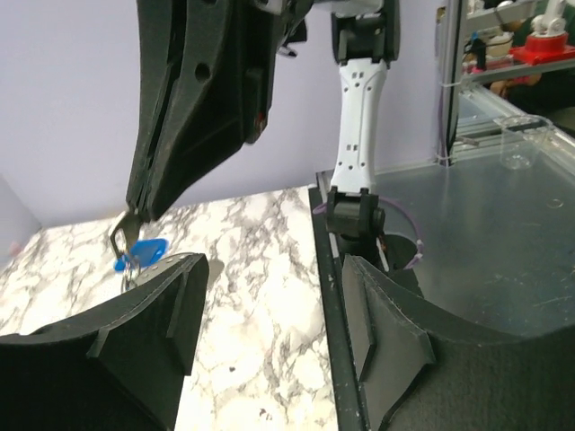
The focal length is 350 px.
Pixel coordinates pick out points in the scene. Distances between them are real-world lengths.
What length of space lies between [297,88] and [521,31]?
3.293 ft

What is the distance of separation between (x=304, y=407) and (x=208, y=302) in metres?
0.249

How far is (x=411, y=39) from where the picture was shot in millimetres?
681

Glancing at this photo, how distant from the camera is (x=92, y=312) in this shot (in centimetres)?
8.6

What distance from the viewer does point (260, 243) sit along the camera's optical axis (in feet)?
2.331

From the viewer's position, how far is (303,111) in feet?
2.544

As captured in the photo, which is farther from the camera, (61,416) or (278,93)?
(278,93)

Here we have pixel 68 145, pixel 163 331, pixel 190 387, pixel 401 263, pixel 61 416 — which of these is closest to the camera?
pixel 61 416

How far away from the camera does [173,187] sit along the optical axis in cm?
19.5

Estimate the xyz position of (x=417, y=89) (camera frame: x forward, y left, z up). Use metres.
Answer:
(0.739, -0.268, 0.276)

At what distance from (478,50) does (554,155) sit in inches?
23.31

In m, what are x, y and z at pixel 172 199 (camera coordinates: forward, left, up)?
(0.199, 0.066, 0.011)

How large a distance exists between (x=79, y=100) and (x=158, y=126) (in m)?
0.708

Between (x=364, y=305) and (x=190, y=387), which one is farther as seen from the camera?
(x=190, y=387)

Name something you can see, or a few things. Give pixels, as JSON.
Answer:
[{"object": "blue-headed key", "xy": [145, 250]}]

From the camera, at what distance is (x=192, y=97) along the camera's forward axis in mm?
175

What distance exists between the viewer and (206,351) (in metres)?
0.531

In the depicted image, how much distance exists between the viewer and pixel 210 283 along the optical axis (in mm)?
646
